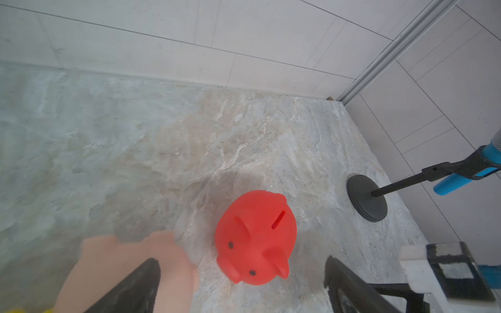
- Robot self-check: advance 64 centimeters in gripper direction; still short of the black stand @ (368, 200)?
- no
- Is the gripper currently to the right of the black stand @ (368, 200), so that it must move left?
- no
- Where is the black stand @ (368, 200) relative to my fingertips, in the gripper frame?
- 29.6 centimeters right, then 17.4 centimeters down, then 27.2 centimeters forward
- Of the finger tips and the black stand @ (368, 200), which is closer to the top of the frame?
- the black stand @ (368, 200)
